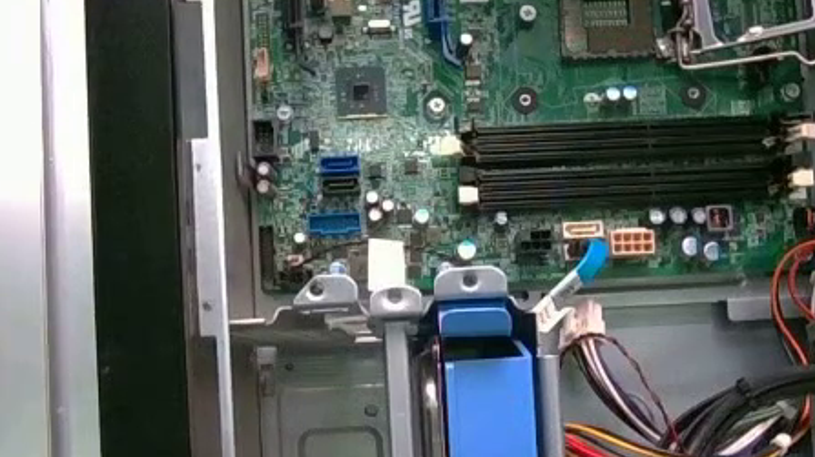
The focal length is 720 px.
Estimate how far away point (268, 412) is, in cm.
32.4
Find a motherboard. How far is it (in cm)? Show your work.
Location: (474, 93)
Edges: (250, 89), (801, 89)
Size in the image = 801 - 250 = 551 px
Physical size ≈ 24.4 cm
Depth = focal length · physical size / size in the image = 720 · 24.4 / 551 = 31.9 cm
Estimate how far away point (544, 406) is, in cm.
18.1
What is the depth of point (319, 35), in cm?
31.3
